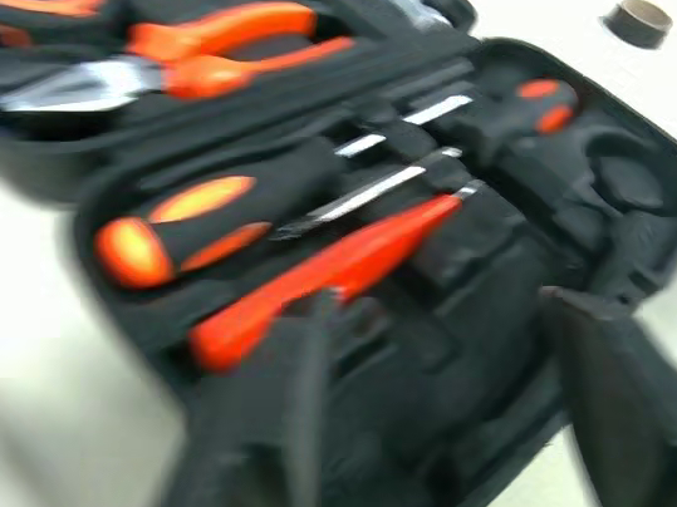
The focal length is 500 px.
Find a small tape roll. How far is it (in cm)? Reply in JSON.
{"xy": [636, 23], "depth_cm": 35.7}
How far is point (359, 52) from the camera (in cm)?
20.7
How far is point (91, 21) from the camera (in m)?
0.169
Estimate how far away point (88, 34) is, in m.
0.168
